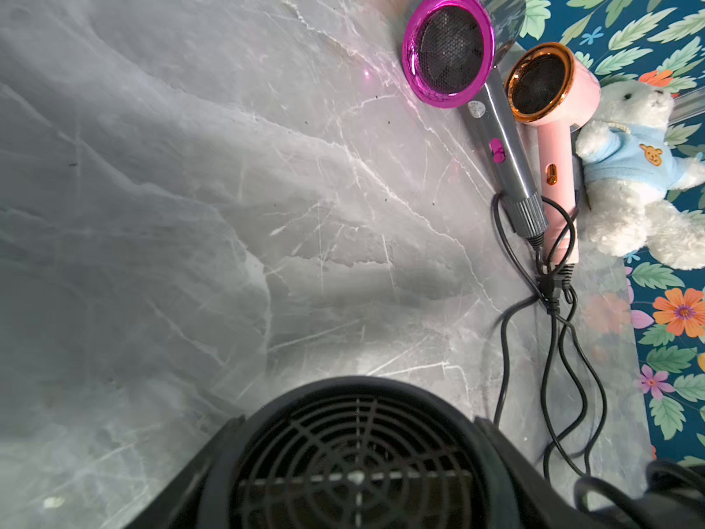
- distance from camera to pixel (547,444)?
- About 321 millimeters
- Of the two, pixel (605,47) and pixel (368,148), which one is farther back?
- Pixel (605,47)
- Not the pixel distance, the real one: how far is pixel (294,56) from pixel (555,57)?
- About 291 millimeters
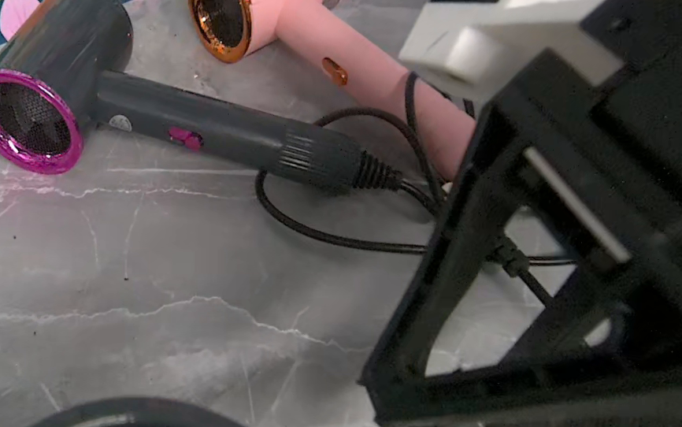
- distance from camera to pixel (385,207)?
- About 351 millimeters
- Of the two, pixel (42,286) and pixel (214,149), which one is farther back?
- Pixel (214,149)
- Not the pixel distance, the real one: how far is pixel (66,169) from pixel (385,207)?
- About 201 millimeters
